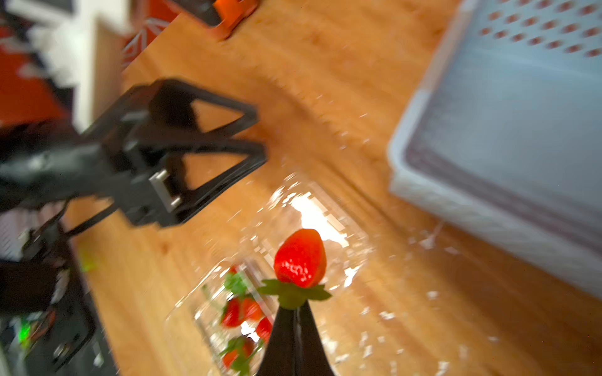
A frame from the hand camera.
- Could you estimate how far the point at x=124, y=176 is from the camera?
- 0.133 meters
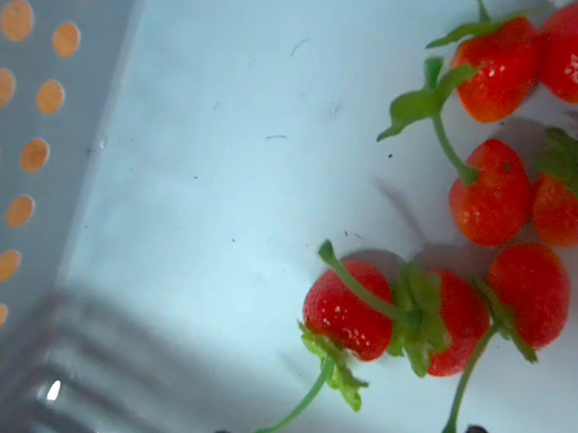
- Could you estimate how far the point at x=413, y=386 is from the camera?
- 0.133 meters
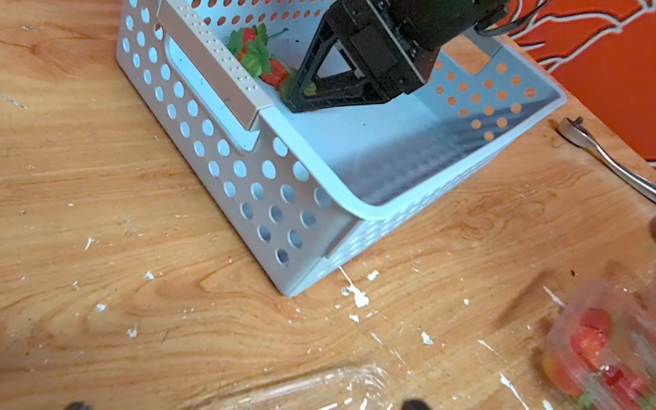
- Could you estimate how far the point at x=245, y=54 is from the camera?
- 0.333 meters
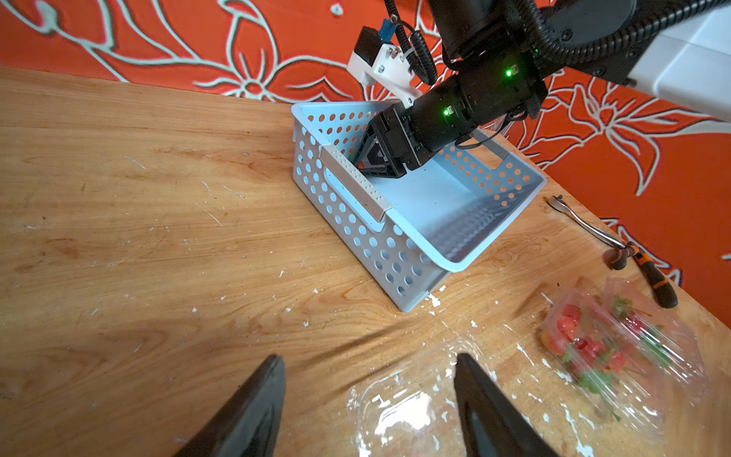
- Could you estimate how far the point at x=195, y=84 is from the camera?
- 0.376 meters
